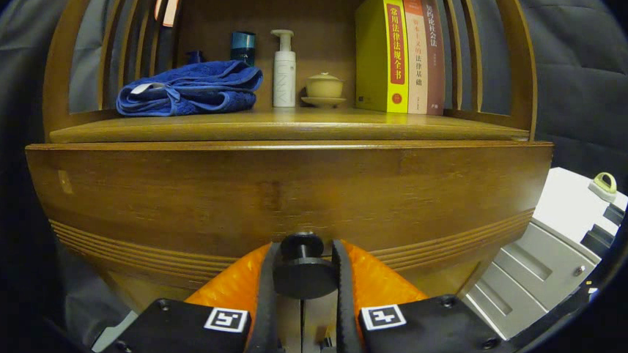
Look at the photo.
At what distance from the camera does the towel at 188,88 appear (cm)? 21.8 cm.
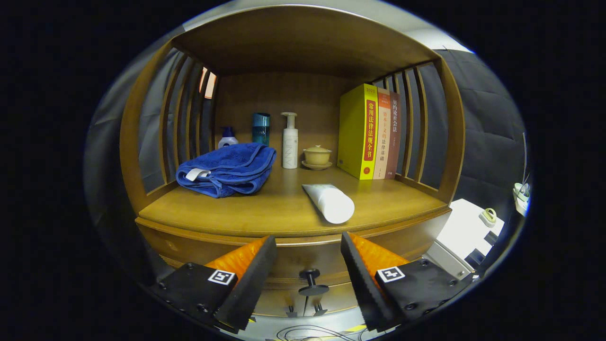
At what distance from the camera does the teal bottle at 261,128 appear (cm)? 40.9 cm.
